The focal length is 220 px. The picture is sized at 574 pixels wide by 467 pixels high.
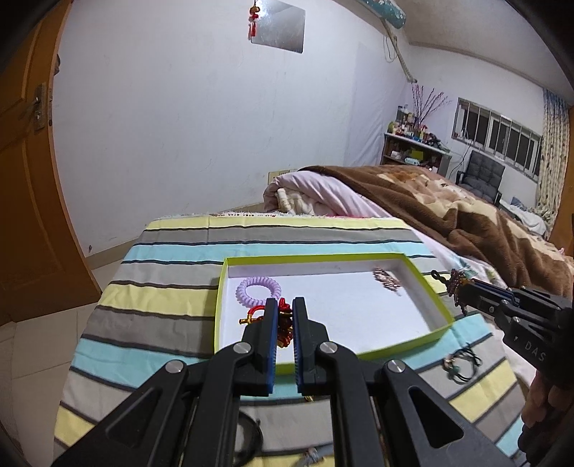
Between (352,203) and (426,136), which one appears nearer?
(352,203)

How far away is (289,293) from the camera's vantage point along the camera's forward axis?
0.919 ft

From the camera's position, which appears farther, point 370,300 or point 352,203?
point 352,203

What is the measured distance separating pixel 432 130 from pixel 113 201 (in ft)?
9.829

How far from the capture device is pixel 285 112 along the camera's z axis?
1.264m

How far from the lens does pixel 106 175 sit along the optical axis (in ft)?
2.698

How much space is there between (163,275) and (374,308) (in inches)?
11.72

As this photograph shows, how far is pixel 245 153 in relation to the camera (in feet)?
4.166

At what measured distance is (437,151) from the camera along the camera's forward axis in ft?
5.427

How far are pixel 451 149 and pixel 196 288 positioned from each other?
108.09 inches

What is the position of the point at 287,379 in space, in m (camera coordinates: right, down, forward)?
(0.004, 0.128, 0.185)

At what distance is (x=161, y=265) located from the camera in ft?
0.990

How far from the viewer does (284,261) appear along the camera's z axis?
0.979 ft

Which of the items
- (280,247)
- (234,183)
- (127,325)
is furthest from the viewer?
(234,183)

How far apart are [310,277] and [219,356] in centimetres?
24.5

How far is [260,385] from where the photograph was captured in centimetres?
6.4

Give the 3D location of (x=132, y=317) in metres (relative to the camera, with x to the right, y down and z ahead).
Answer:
(-0.186, 0.087, 0.216)
